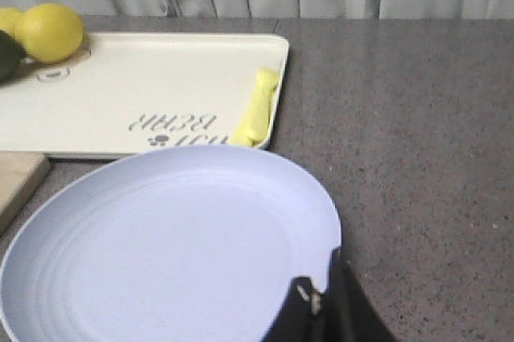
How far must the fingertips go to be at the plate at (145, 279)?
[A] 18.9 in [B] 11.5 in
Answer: B
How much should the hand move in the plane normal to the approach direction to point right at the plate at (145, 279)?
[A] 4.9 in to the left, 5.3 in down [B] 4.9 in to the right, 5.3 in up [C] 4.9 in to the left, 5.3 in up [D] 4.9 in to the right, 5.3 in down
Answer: A
